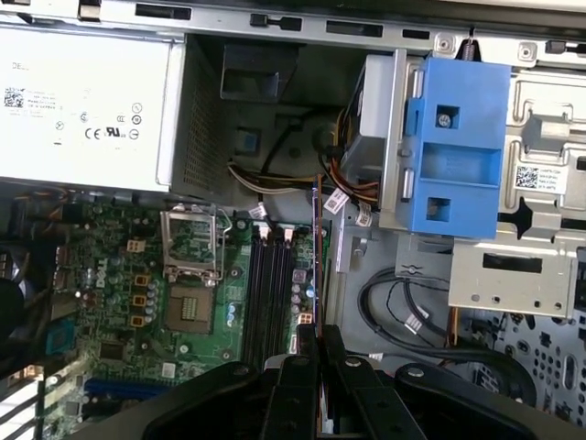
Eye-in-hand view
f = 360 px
For a person standing where the camera is and facing the same way, which hand, left or right, is nearer to the blue bracket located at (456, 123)? right
If the blue bracket were nudged away from the picture's centre line, which way would it travel, left or right? right
